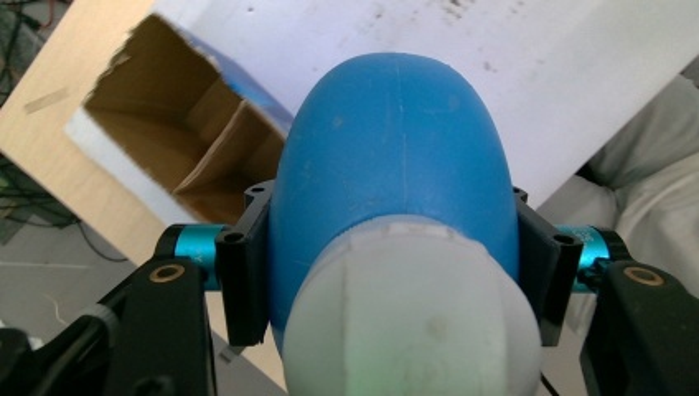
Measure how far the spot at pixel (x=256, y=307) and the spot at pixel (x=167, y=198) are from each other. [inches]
17.5 inches
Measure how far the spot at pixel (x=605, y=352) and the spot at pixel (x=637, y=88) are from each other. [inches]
18.2 inches
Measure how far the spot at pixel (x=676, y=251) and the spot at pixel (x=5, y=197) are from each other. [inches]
70.2 inches
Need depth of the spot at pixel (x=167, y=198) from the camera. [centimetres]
47.0 centimetres
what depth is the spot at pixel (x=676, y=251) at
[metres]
0.466 metres
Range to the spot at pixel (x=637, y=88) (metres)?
0.404 metres
